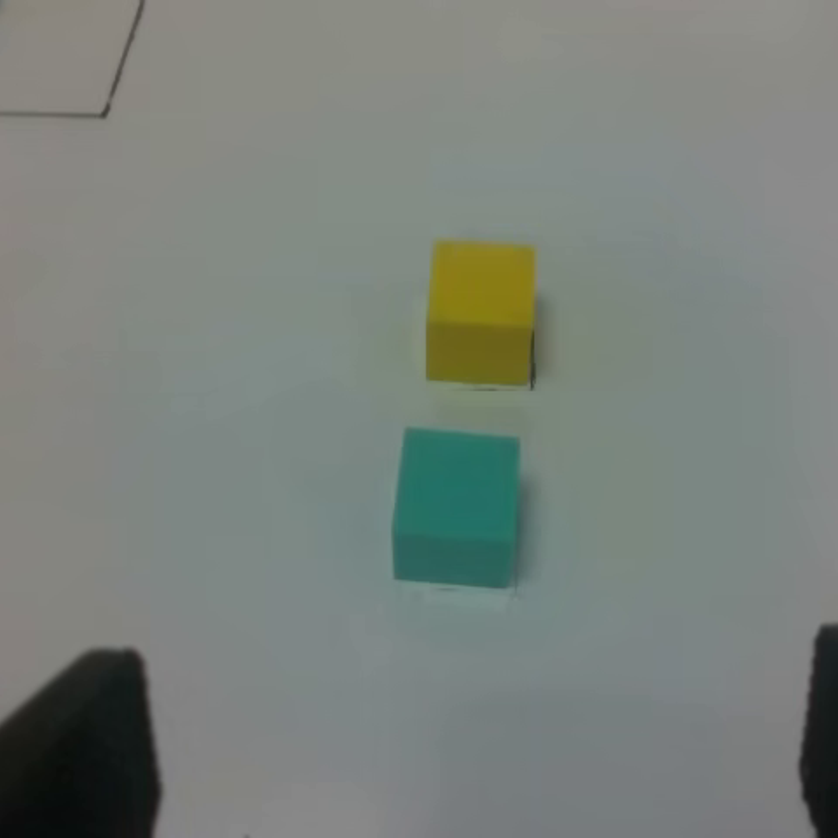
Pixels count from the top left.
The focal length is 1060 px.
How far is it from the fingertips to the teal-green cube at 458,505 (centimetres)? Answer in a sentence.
The fingertips are 23.3 cm from the teal-green cube at 458,505.

